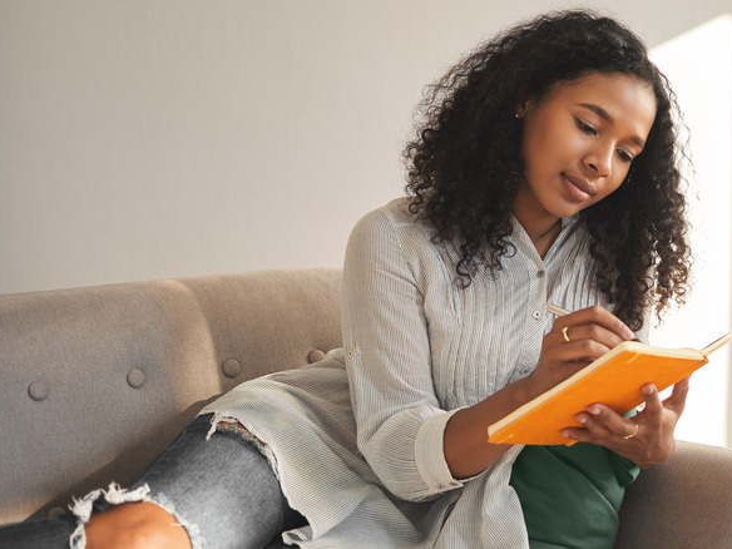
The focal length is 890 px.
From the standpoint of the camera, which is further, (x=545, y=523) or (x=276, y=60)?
(x=276, y=60)

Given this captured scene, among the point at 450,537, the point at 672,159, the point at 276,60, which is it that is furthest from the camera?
the point at 276,60

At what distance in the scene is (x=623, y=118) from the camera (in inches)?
51.8

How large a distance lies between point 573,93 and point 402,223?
1.06ft

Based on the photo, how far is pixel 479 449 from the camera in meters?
1.17

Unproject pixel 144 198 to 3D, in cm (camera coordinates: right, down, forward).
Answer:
(-53, -18, 213)

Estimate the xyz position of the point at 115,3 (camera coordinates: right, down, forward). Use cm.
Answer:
(-58, -63, 207)

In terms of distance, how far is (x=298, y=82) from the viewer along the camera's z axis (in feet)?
7.18

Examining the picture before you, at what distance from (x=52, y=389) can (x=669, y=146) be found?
1066 millimetres

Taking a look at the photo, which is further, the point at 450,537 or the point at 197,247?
the point at 197,247

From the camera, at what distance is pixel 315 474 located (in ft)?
4.20

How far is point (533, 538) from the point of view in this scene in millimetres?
1262

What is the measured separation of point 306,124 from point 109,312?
2.94 feet

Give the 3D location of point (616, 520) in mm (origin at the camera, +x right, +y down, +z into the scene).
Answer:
(370, 365, 1319)

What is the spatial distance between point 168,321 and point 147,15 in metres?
0.90

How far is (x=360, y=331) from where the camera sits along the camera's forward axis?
1.33 m

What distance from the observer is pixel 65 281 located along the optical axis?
7.00 ft

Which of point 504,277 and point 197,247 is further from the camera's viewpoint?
point 197,247

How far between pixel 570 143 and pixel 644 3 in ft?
4.06

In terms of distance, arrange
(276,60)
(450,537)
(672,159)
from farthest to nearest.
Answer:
(276,60) → (672,159) → (450,537)

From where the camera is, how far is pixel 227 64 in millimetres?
2140

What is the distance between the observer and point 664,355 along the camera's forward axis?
3.06ft

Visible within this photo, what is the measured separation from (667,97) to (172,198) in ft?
3.91
